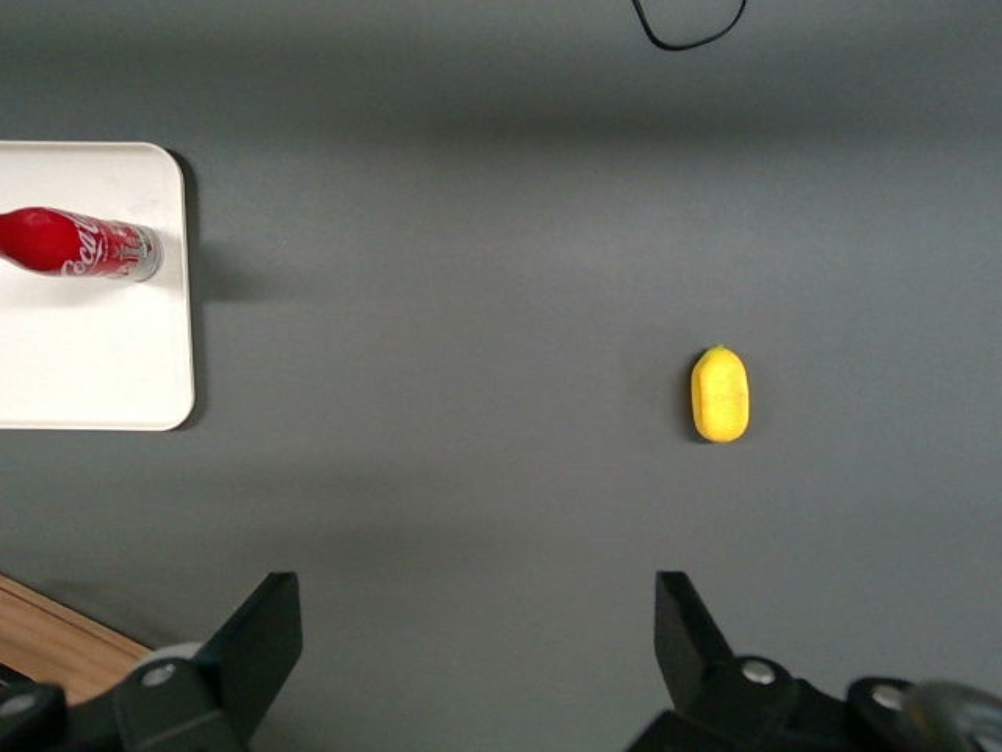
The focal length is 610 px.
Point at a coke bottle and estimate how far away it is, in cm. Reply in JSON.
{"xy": [50, 242], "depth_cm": 44.1}
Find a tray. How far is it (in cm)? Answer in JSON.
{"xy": [96, 351], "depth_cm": 57.4}
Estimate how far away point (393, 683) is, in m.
0.612
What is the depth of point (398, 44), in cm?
54.2
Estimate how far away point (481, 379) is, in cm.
57.7
